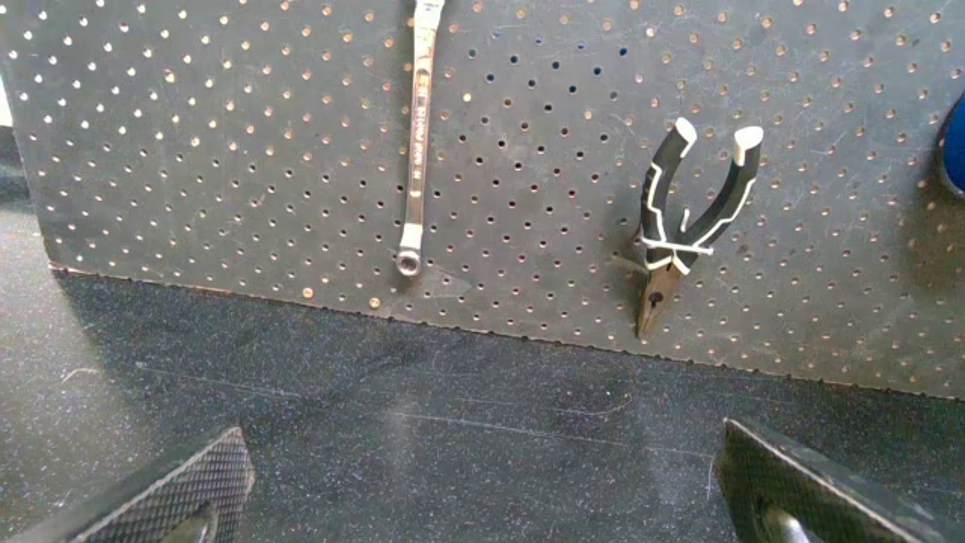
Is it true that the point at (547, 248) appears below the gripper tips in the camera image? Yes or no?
No.
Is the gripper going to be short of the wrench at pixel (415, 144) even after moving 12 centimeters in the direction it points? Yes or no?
yes
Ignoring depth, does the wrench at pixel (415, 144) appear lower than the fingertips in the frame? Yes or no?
No.
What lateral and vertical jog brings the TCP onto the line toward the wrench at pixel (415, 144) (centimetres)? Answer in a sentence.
You'd go 5 centimeters left and 1 centimeter up.
